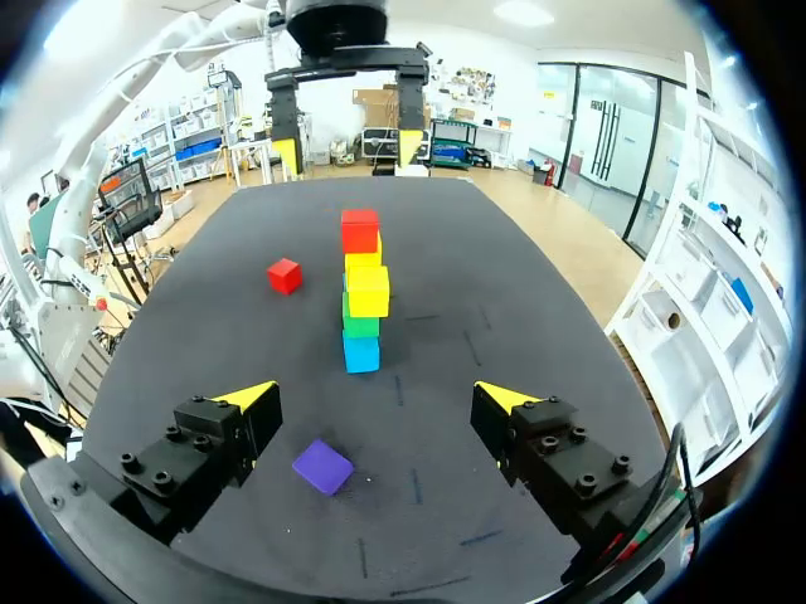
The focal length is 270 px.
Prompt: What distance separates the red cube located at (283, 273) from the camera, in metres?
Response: 0.305 m.

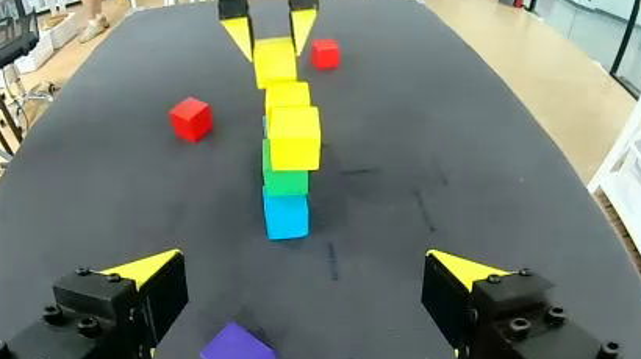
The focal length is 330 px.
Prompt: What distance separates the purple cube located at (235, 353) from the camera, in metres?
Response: 0.148 m.

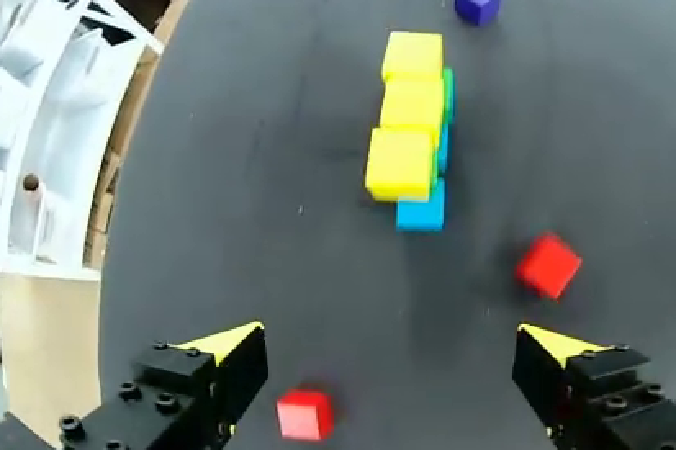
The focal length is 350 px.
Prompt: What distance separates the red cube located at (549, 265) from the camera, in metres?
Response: 0.204 m.

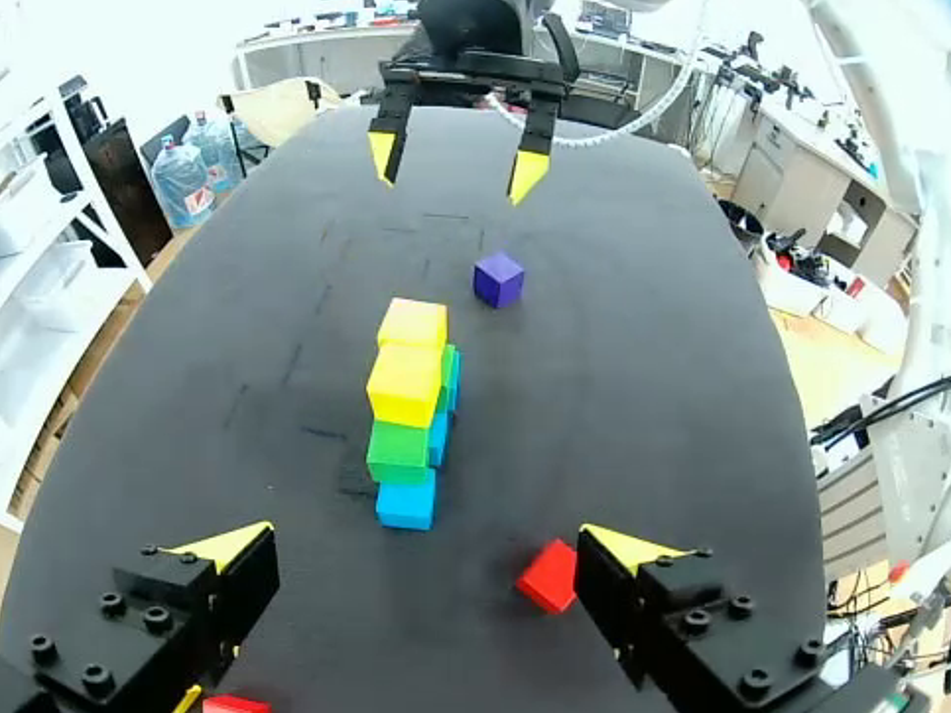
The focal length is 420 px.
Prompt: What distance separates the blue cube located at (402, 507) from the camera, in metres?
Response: 0.221 m.

